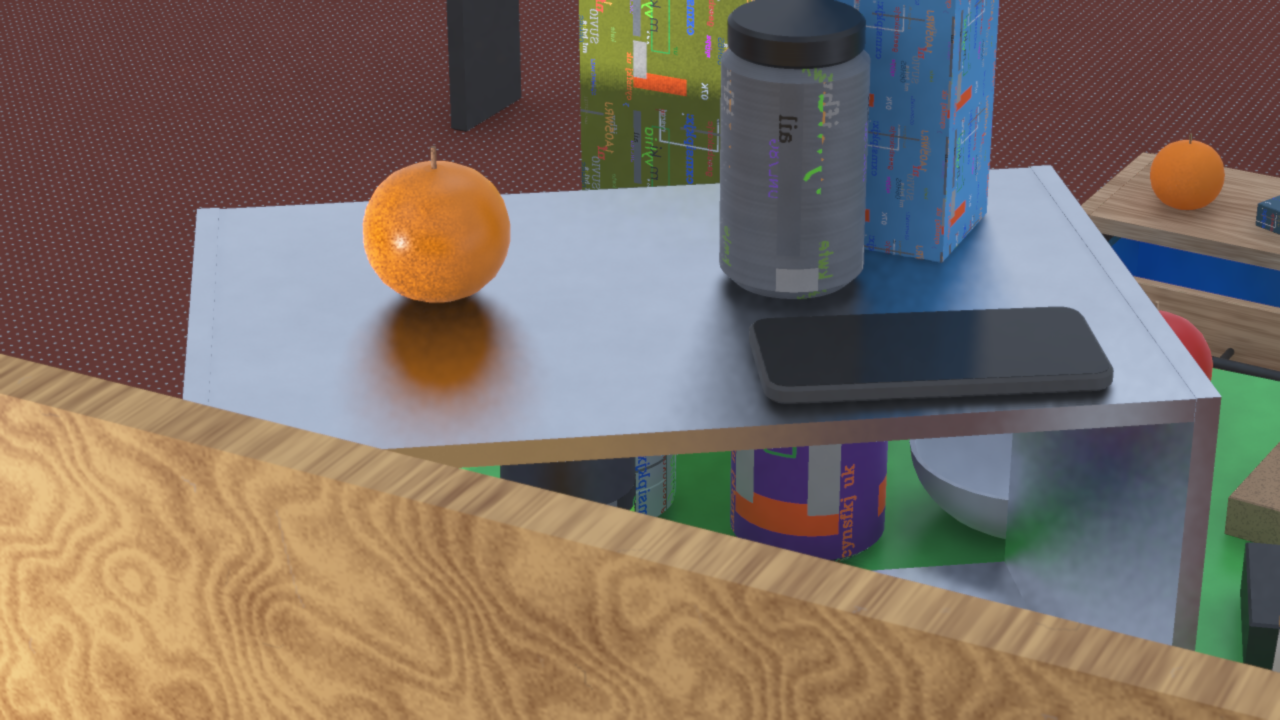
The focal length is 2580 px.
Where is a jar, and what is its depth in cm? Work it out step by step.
Location: (793, 147)
Edges: (720, 148), (866, 150)
Size in pixels = √((866 - 720)² + (150 - 148)²) = 146 px
Real size ≈ 6.5 cm
Depth = focal length × real size / size in pixels = 2580 × 6.5 / 146 = 114.9 cm
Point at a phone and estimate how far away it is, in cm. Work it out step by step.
Location: (927, 355)
Edges: (755, 361), (1101, 348)
Size in pixels = √((1101 - 755)² + (361 - 348)²) = 346 px
Real size ≈ 14.9 cm
Depth = focal length × real size / size in pixels = 2580 × 14.9 / 346 = 111.1 cm
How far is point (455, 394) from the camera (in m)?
1.090
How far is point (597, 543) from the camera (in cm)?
63.7
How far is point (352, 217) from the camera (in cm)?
126.6
